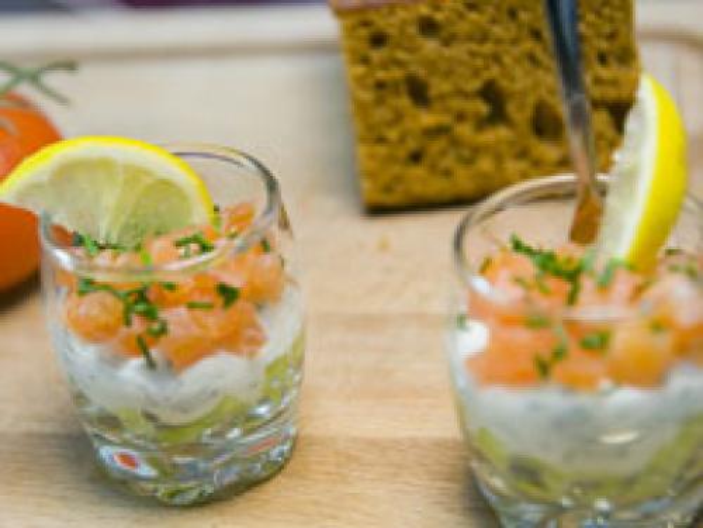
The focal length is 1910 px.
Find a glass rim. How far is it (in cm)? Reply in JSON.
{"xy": [191, 261], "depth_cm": 39.6}
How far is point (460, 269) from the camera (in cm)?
38.4
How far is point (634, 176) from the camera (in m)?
0.383
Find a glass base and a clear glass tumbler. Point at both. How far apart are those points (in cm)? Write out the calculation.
Glass base: at (200, 463), depth: about 41.6 cm
Clear glass tumbler: at (184, 340), depth: about 39.5 cm
Gap across the image: about 2.8 cm
Depth gap = 41.6 - 39.5 = 2.1 cm
Total distance = sqrt(gap across the image^2 + depth gap^2) = sqrt(2.8^2 + 2.1^2) = 3.5 cm
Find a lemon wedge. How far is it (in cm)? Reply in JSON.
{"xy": [646, 179], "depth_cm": 38.0}
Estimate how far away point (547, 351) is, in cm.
36.6
